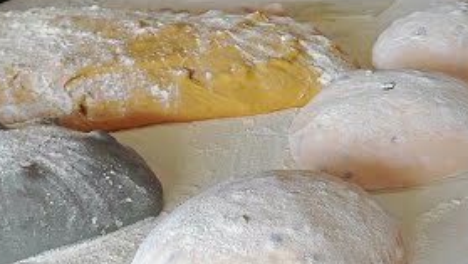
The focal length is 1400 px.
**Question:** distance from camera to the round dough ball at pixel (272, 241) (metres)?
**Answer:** 1.26

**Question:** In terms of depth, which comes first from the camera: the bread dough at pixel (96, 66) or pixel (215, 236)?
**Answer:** pixel (215, 236)

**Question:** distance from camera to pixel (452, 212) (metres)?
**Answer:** 1.36

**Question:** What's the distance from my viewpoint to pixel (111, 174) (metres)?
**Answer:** 1.37

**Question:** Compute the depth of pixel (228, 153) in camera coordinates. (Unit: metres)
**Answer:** 1.49

